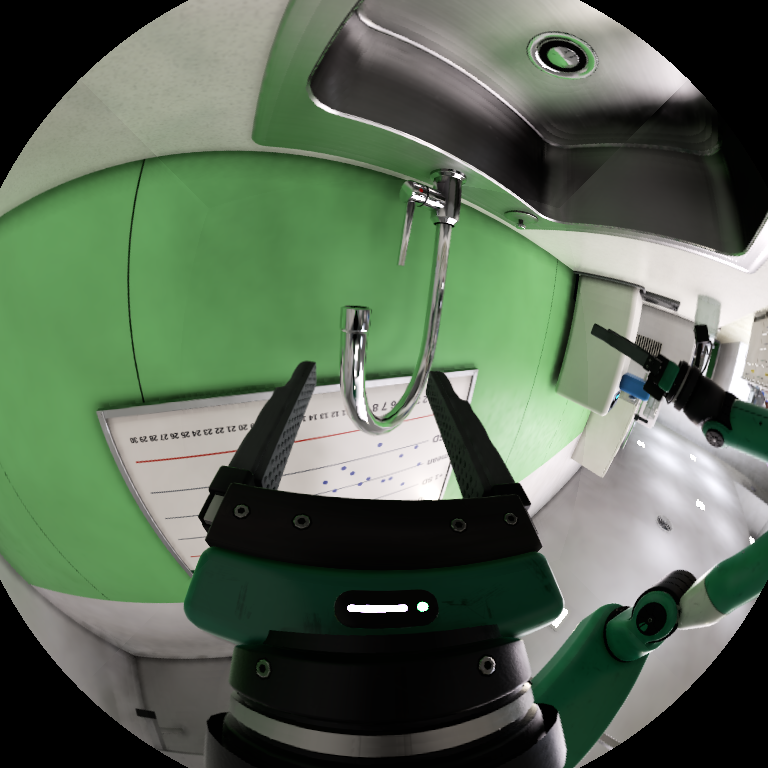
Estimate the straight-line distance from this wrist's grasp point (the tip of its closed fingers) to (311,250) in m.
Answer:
0.245

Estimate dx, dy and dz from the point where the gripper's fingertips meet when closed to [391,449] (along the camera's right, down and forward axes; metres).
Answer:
(0.023, 0.138, 0.351)

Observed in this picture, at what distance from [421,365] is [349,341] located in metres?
0.190

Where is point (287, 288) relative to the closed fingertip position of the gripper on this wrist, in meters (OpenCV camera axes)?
(-0.122, -0.124, 0.148)

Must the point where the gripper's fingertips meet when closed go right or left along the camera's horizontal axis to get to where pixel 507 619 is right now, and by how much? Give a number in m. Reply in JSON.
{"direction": "right", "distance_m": 0.032}

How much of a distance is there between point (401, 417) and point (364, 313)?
6.71 inches

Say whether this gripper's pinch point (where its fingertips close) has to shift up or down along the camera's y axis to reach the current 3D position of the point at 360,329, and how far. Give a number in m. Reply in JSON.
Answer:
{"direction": "up", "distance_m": 0.038}

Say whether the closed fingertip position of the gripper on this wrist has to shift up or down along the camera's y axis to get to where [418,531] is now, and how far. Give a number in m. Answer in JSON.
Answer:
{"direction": "down", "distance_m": 0.038}

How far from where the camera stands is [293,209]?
0.275 meters

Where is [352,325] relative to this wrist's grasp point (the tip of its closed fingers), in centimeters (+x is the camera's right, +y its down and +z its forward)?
(-1.7, -4.1, 2.8)

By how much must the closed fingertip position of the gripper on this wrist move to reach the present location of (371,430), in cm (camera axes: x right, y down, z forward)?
(-0.5, 5.2, 9.8)

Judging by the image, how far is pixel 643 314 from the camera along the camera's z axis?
738 mm

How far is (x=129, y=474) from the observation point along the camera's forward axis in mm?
258

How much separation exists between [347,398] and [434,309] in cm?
20.0

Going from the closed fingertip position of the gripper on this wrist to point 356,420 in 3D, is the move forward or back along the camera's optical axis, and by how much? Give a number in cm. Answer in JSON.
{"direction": "forward", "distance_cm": 7.5}

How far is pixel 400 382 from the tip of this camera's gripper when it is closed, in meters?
0.292

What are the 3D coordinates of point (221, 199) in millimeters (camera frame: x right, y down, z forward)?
(-204, -232, 222)

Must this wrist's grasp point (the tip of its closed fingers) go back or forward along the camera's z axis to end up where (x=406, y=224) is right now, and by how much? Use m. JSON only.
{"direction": "forward", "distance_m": 0.117}

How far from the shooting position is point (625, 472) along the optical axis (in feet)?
7.360

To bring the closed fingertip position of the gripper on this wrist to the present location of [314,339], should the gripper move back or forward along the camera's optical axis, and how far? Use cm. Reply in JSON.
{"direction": "forward", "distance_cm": 19.6}
